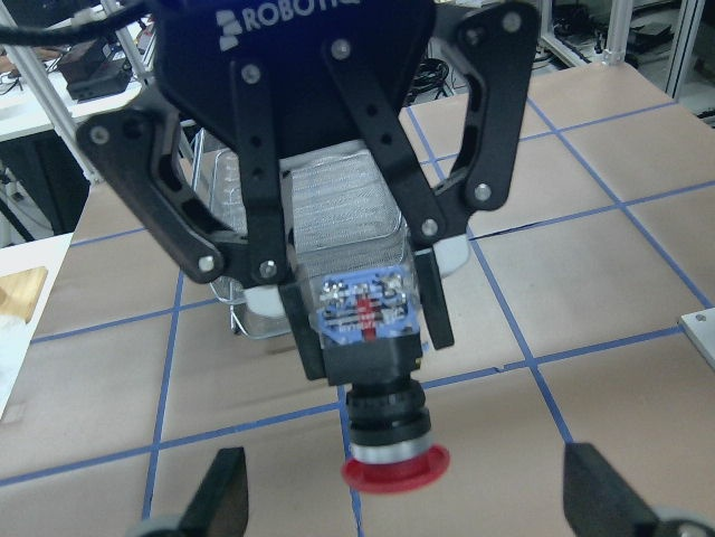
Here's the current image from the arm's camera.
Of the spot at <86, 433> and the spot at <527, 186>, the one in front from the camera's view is the spot at <86, 433>.
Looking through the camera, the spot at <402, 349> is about 236 millimeters away.
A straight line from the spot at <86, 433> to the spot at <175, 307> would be 210 millimeters long.
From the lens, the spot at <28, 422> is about 687 millimeters away.
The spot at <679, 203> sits 770 millimeters from the camera.
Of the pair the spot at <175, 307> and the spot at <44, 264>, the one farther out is the spot at <44, 264>.
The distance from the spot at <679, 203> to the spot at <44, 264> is 1074 millimeters.
